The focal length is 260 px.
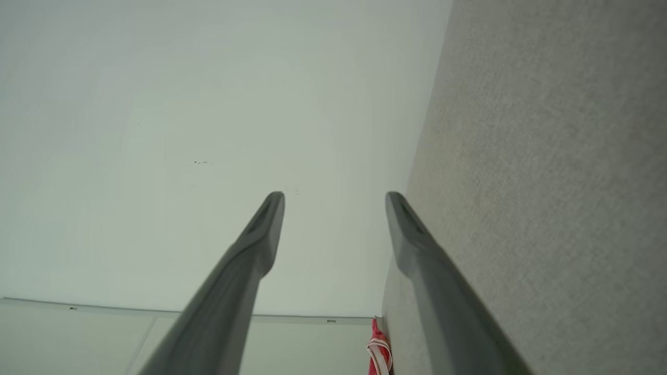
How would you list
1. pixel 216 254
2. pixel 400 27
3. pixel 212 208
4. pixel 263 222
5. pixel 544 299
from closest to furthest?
pixel 263 222 → pixel 544 299 → pixel 400 27 → pixel 212 208 → pixel 216 254

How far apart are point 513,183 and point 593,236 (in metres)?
0.065

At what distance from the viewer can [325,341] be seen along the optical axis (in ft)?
3.295

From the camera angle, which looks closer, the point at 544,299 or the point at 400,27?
the point at 544,299

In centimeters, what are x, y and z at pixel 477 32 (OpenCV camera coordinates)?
(13.9, -14.5, 23.9)

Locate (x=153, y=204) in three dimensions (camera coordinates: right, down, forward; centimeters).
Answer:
(-52.6, 6.0, 74.3)

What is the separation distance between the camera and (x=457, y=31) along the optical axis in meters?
0.280

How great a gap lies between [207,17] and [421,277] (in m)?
0.593

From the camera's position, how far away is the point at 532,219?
17.0cm

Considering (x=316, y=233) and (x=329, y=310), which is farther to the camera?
(x=329, y=310)

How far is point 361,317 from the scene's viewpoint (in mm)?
1119

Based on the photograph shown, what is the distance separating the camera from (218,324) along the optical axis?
60 millimetres

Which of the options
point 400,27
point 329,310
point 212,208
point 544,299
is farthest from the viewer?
point 329,310

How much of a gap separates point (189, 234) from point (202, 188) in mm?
204

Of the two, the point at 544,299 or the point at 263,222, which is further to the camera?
the point at 544,299

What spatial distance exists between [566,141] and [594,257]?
66 millimetres

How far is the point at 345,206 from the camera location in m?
0.749

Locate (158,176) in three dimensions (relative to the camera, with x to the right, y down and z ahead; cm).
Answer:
(-47.3, -2.1, 68.5)

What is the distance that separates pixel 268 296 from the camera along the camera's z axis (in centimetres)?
102.0

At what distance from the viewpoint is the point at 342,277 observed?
0.946m

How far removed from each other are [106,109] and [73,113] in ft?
0.290

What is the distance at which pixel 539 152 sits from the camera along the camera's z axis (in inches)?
6.47

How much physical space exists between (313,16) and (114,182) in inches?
27.02
